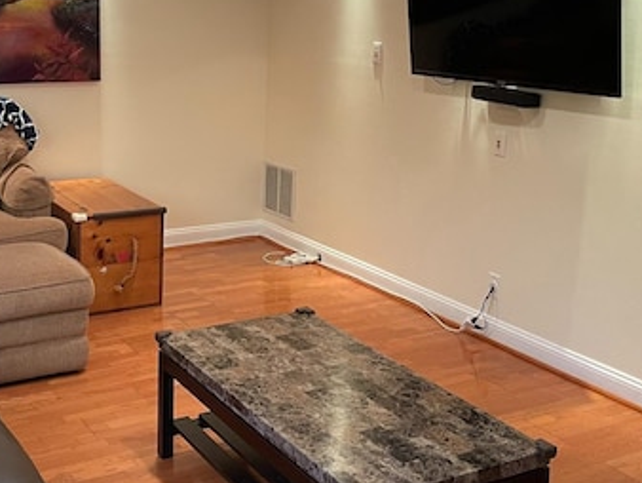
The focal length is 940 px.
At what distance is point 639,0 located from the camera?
3.51m

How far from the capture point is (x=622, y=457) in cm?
338

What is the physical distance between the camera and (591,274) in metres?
3.89

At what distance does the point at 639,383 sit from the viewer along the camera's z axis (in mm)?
3766

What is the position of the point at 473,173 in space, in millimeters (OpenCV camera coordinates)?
(708, -315, 4381)

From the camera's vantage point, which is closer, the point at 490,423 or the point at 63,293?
the point at 490,423

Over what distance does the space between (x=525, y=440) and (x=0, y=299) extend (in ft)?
6.72

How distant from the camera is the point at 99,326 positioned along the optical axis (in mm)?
4404

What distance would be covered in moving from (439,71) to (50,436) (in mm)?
2350

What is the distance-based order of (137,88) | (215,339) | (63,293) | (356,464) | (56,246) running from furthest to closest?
(137,88) → (56,246) → (63,293) → (215,339) → (356,464)

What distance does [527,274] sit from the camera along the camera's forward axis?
4180 mm

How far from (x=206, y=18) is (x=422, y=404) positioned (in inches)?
136

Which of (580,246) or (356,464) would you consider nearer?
(356,464)

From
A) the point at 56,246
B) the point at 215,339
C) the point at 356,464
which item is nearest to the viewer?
the point at 356,464

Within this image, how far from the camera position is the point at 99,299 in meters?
4.52

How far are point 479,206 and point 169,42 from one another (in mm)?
2170

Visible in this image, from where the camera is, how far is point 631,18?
3550 millimetres

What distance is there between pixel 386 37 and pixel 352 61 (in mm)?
329

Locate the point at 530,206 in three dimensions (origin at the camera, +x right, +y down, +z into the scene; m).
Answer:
(0.91, -0.16, 4.11)

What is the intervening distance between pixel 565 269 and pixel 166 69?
2.66 m

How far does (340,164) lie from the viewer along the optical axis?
5.27 meters

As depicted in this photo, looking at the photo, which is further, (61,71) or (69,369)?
(61,71)

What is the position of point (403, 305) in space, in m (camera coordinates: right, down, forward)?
(0.42, 0.32, 4.85)
